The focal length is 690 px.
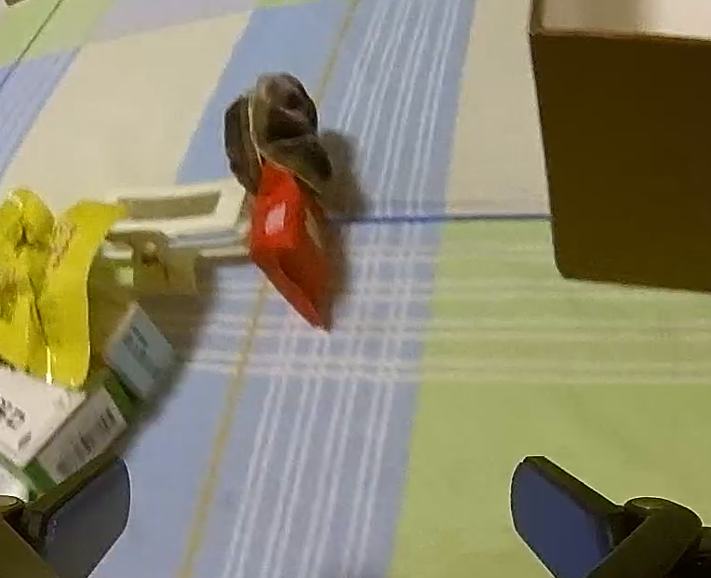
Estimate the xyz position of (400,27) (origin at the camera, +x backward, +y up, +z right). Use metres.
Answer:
(-0.378, 0.149, 0.027)

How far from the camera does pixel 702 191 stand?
19.9 cm

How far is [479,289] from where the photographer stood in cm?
27.4

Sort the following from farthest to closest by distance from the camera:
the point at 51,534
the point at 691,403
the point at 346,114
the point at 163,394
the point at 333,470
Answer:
1. the point at 346,114
2. the point at 163,394
3. the point at 333,470
4. the point at 691,403
5. the point at 51,534

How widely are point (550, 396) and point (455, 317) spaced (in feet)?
0.165

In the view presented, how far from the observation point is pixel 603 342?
9.70 inches

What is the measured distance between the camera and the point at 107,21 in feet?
1.585

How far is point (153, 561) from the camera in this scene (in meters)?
0.246

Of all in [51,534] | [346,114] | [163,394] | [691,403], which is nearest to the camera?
[51,534]

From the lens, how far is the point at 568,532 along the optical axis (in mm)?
103

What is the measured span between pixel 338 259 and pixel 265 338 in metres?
0.047

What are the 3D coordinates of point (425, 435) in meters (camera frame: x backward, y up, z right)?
(-0.247, -0.053, 0.026)

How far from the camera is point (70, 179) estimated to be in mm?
391

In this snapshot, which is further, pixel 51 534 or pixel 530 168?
pixel 530 168

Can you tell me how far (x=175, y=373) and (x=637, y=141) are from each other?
206 millimetres

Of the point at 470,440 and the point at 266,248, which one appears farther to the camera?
the point at 266,248

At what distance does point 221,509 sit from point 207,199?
0.463 feet

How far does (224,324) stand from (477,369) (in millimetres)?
113

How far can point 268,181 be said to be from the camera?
0.286 m

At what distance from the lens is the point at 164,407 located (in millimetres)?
285

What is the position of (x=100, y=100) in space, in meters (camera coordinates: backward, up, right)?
(-0.427, 0.125, -0.167)

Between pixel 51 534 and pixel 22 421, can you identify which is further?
pixel 22 421

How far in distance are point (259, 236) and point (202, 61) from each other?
0.195m
